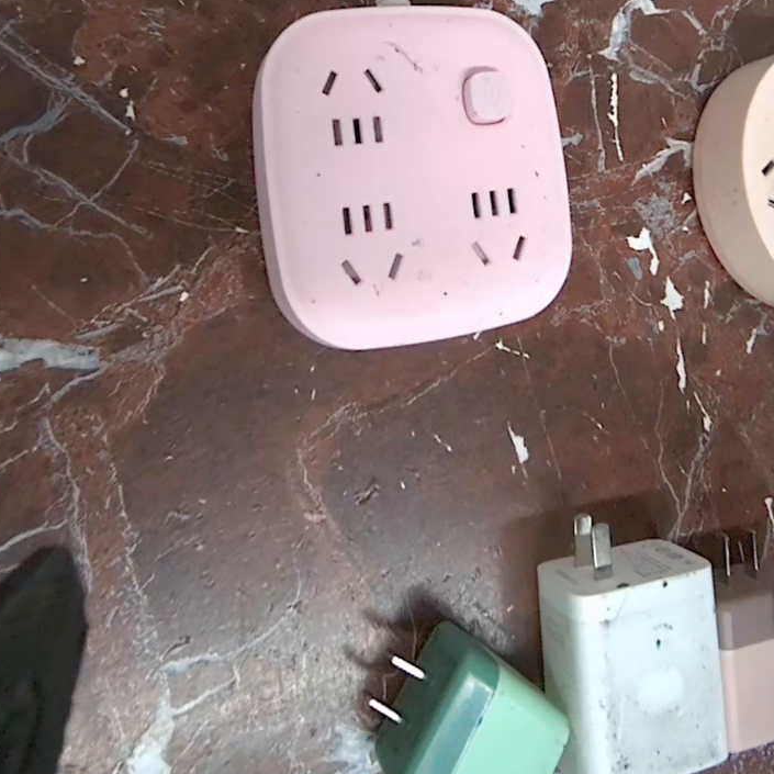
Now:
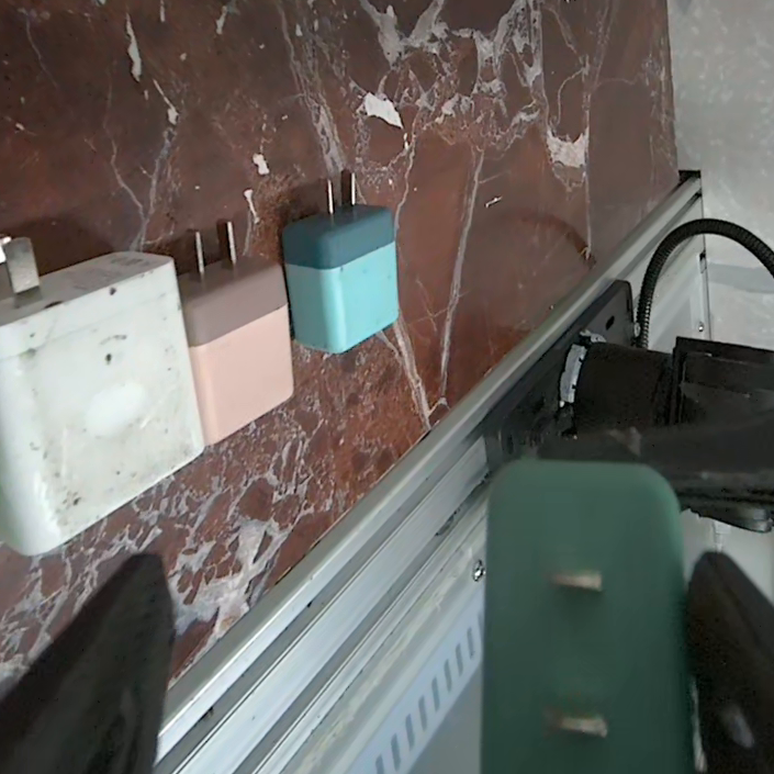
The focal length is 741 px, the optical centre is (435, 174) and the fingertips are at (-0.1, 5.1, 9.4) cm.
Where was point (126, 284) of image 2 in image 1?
[675, 580]
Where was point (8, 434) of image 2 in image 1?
[585, 687]
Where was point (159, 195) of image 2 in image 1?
[693, 493]
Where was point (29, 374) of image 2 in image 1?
[603, 641]
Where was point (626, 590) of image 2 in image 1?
out of view
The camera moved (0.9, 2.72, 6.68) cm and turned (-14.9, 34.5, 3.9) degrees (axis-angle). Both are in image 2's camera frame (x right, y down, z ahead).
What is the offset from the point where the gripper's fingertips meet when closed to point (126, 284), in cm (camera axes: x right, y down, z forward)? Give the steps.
Match in image 1: (675, 580)
Lens distortion: small
Corrected for the turn = (675, 580) rotated by (14.9, -34.5, -3.9) degrees = (230, 348)
Shift in x = 230 - 126 = 104 px
Pixels from centre = 230 - 435 = -205 px
Depth = (focal length * move right - pixels from centre * move ahead) / shift = (741 * 0.9 - (-205) * 6.68) / 104 = (666.9 - (-1369.4)) / 104 = 2036.3 / 104 = 19.6 cm
Right of the camera ≈ -8.2 cm
Down from the camera ≈ 2.7 cm
From the fingertips = (right, down, depth) - fingertips = (-8.2, 2.7, 19.6) - (-0.1, 5.1, 9.4) = (-8.1, -2.4, 10.2) cm
Between the fingers? no
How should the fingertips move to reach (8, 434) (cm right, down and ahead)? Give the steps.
Match in image 1: (585, 687)
Lens distortion: small
Corrected for the turn = (585, 687) rotated by (14.9, -34.5, -3.9) degrees = (155, 460)
Shift in x = 155 - 8 = 147 px
Pixels from centre = 155 - 435 = -280 px
Depth = (focal length * move right - pixels from centre * move ahead) / shift = (741 * 0.9 - (-280) * 6.68) / 147 = (666.9 - (-1870.4)) / 147 = 2537.3 / 147 = 17.3 cm
Right of the camera ≈ -10.0 cm
Down from the camera ≈ 5.7 cm
From the fingertips = (right, down, depth) - fingertips = (-10.0, 5.7, 17.3) - (-0.1, 5.1, 9.4) = (-9.9, 0.6, 7.9) cm
Between the fingers? no
